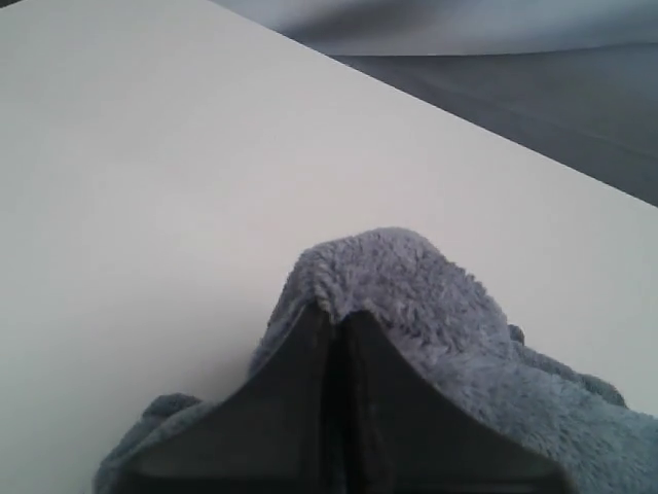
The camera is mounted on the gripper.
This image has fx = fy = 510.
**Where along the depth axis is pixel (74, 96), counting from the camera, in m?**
0.483 m from the camera.

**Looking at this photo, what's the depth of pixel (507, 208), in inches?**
Pixel (507, 208) sits about 15.3 in away.

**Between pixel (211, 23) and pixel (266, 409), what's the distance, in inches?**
Roughly 22.6 in in a straight line.

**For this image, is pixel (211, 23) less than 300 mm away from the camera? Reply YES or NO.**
NO

